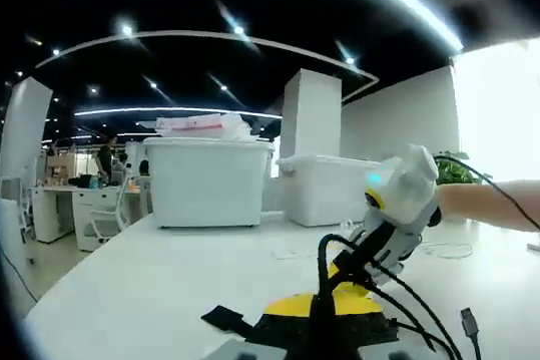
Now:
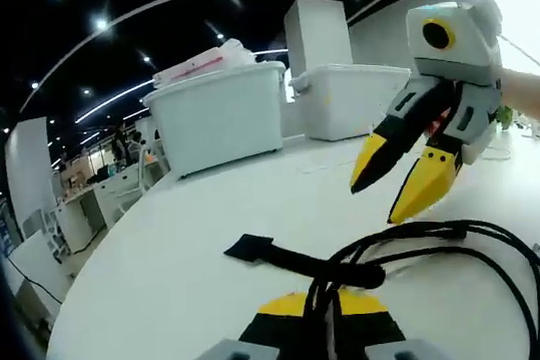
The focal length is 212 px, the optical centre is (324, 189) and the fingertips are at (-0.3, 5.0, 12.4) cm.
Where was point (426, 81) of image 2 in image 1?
[374, 221]
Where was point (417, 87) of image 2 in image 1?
[367, 226]
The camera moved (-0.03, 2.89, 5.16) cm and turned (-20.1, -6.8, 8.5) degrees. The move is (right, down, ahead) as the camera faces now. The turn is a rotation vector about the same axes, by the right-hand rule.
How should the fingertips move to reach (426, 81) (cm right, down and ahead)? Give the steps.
Same point in image 1: (374, 221)
Lens distortion: too large to triangulate
Estimated depth ~ 15.8 cm
Right of the camera ~ 9.3 cm
Down from the camera ~ -9.8 cm
Offset = (right, down, depth) - fingertips = (9.3, -9.8, 15.8) - (-0.3, 5.0, 12.4) = (9.6, -14.8, 3.4) cm
If I closed now, would that point be between the fingertips? no
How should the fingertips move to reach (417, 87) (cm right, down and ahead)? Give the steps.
Same point in image 1: (367, 226)
Lens distortion: too large to triangulate
Estimated depth ~ 16.1 cm
Right of the camera ~ 8.4 cm
Down from the camera ~ -9.1 cm
Offset = (right, down, depth) - fingertips = (8.4, -9.1, 16.1) - (-0.3, 5.0, 12.4) = (8.7, -14.1, 3.7) cm
If I closed now, would that point be between the fingertips? no
